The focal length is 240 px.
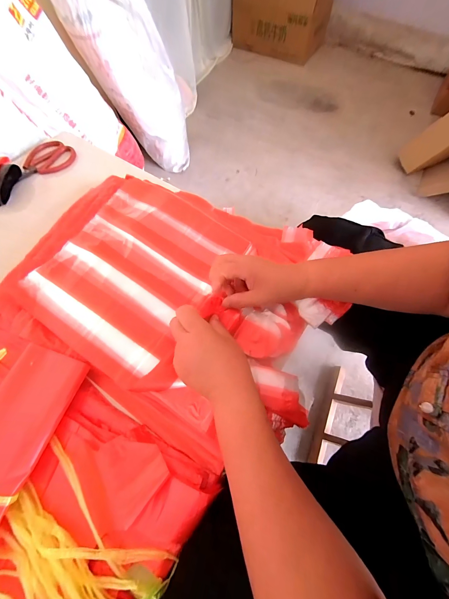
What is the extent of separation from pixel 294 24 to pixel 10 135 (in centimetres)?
164.6

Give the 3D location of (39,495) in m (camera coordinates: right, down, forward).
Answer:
(-0.247, 0.262, 0.312)

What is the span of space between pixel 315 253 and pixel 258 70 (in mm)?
1667

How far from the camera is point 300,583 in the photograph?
18.6cm

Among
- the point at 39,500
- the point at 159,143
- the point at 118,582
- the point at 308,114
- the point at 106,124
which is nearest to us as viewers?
the point at 118,582

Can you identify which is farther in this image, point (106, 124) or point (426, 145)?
point (426, 145)

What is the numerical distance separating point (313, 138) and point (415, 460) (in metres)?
1.58

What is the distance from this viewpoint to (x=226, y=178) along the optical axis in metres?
1.24

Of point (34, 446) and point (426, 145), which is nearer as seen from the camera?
point (34, 446)

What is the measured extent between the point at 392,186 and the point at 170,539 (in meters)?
1.49

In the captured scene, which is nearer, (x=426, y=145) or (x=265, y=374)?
(x=265, y=374)

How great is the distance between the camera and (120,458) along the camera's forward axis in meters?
0.32

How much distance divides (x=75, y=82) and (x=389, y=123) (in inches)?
63.42

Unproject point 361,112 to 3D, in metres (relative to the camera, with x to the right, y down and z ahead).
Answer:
(0.789, -1.076, 1.465)

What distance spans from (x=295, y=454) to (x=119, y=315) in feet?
2.10

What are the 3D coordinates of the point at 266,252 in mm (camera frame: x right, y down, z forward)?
(72, -80, 430)

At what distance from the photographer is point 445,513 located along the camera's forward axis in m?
0.18

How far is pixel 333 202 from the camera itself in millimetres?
1100

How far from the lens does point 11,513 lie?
11.28 inches

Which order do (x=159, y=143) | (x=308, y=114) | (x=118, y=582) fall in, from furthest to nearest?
(x=308, y=114) → (x=159, y=143) → (x=118, y=582)

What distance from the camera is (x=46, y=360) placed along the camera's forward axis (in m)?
0.36

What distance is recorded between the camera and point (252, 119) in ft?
4.60

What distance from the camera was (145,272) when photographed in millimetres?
404
